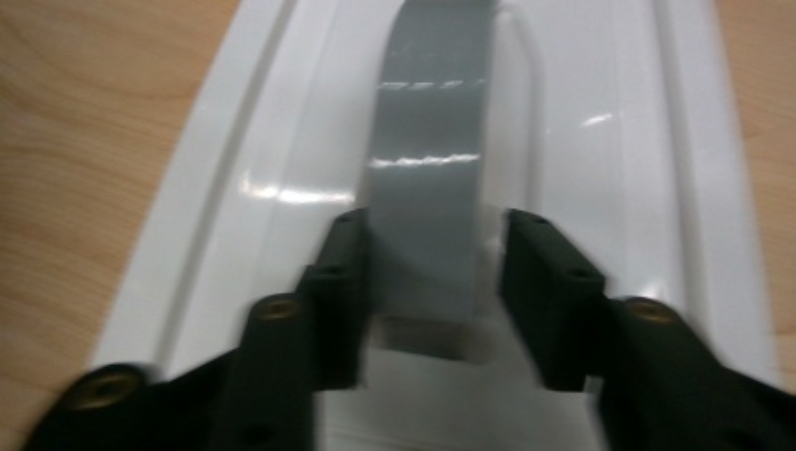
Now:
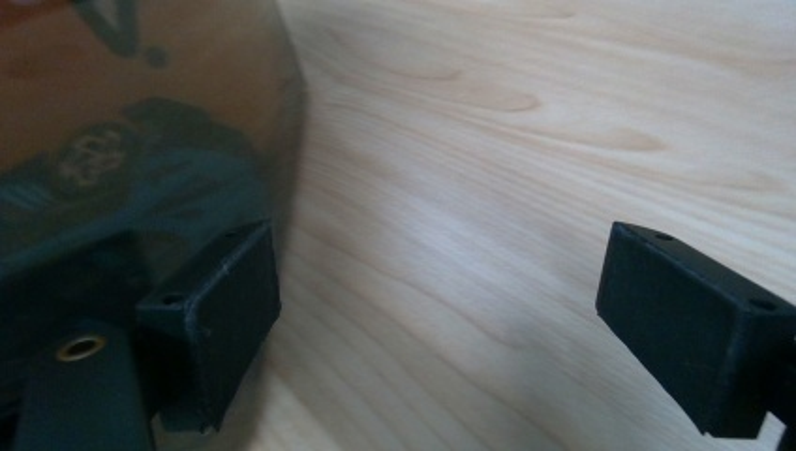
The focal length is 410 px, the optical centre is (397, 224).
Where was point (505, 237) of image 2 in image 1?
hidden
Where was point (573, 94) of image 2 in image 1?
[338, 112]
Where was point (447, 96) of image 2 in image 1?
[184, 124]
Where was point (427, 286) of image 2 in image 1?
hidden
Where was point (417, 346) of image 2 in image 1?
out of view
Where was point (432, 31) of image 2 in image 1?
[160, 20]
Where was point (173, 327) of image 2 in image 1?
on the gripper
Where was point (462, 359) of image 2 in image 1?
out of view
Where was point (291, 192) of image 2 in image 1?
out of view
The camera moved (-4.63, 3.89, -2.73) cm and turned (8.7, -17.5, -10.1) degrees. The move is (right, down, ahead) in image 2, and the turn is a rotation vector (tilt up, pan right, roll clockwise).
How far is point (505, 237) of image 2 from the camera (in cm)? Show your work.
In image 1: hidden, so can't triangulate
Depth by eye ≈ 14.5 cm
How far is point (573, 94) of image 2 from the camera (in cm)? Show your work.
In image 1: (338, 112)
Lens distortion: small
Corrected for the turn = (338, 112) rotated by (-8.7, 17.5, 10.1) degrees = (479, 179)
Shift in x = 479 - 573 = -94 px
Pixels from centre = 479 - 397 = 82 px
Depth = (focal length × move right - pixels from centre × move ahead) / shift = (410 × (-4.63) - 82 × (-2.73)) / (-94) = (-1898.3 - (-223.86)) / (-94) = -1674.44 / (-94) = 17.8 cm
